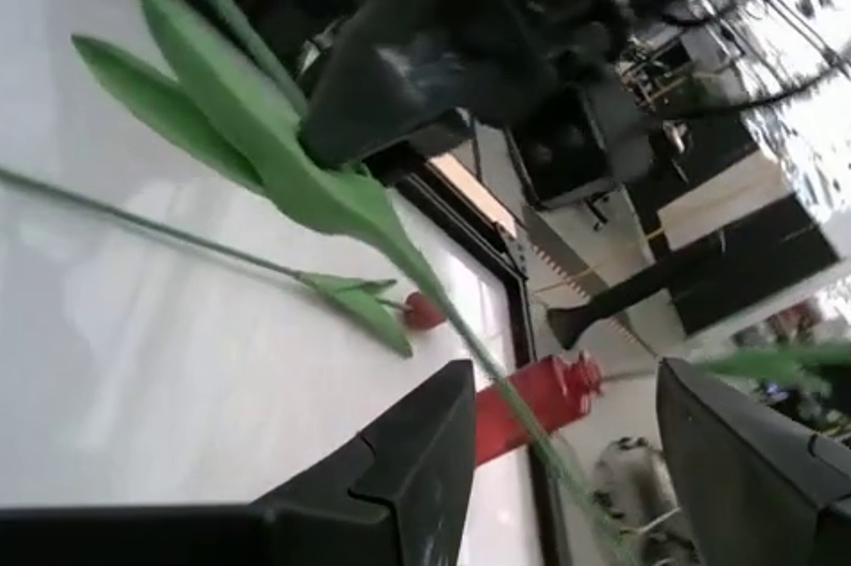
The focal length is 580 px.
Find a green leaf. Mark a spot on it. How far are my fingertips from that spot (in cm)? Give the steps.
Where the fingertips would meet: pixel (569, 387), depth ≈ 10.9 cm
Green leaf: pixel (165, 120), depth ≈ 15.0 cm
Forward = object depth - fingertip depth = 15.0 - 10.9 = 4.1 cm
Right of the fingertips ≈ -10.1 cm
Down from the fingertips ≈ -6.2 cm
Total distance = √(forward² + right² + down²) = √(4.1² + (-10.1)² + (-6.2)²) = 12.5 cm
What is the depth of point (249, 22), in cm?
47.5
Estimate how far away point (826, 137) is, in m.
5.011
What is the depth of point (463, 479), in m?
0.089
